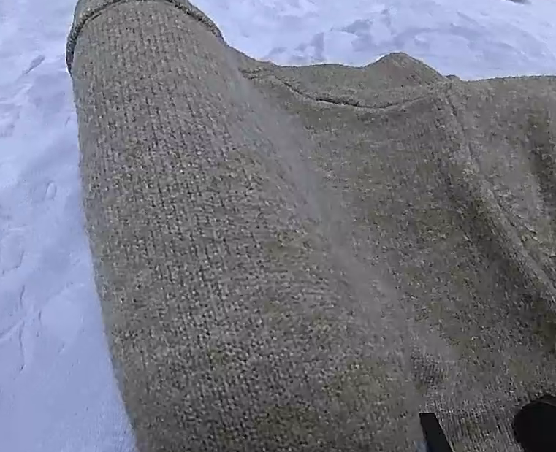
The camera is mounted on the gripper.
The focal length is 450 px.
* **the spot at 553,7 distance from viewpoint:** 16.0 in.
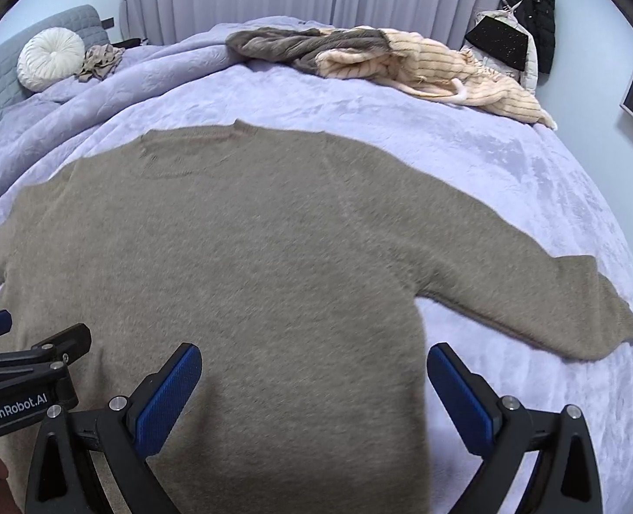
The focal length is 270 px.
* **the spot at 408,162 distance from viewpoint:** 10.4 in.
